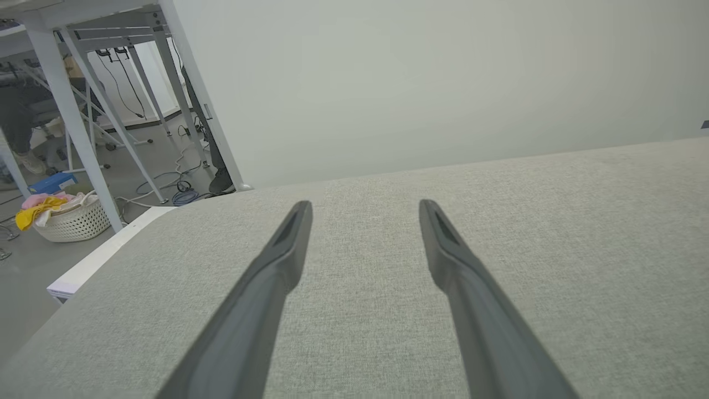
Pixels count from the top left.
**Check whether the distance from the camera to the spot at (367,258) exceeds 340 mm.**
No

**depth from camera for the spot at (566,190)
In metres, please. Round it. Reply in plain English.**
The estimated depth of the spot at (566,190) from the camera is 0.30 m.

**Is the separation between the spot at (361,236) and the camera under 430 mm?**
Yes

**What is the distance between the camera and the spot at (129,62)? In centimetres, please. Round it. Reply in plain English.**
Looking through the camera, the spot at (129,62) is about 201 cm away.

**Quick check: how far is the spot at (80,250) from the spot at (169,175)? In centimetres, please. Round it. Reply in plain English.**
Between the spot at (80,250) and the spot at (169,175), the distance is 58 cm.

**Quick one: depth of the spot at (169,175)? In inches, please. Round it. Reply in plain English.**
Looking through the camera, the spot at (169,175) is about 60 in away.

